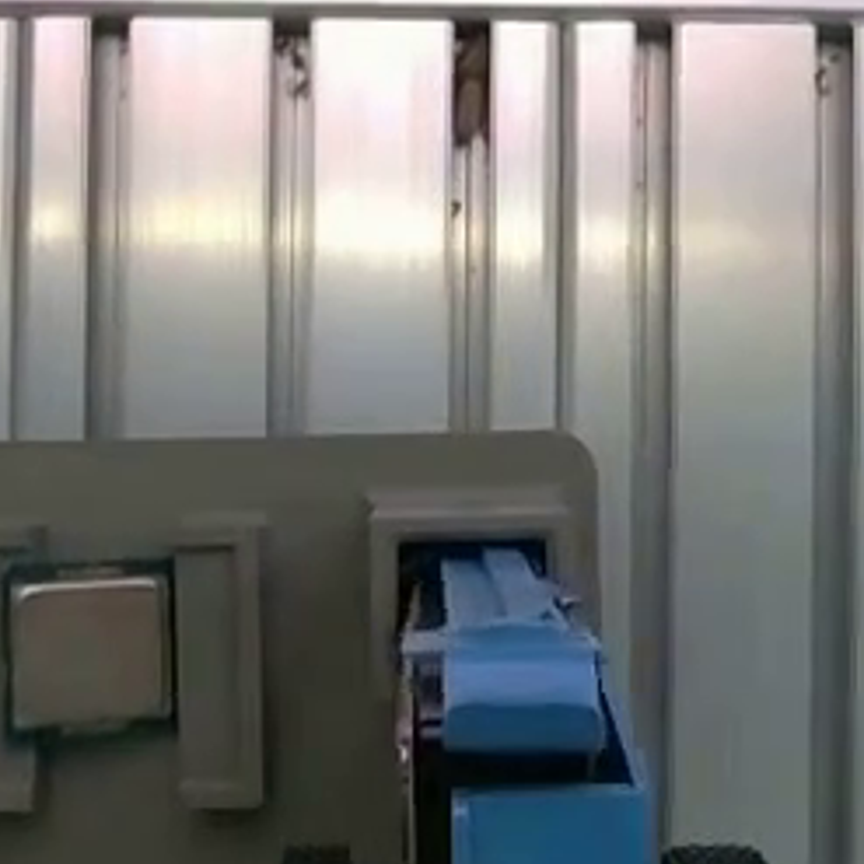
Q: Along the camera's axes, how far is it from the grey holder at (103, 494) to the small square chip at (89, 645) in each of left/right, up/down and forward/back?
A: Left 0.001 metres / down 0.030 metres / back 0.010 metres.
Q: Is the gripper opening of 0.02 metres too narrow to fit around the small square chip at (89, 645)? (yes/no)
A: Yes.
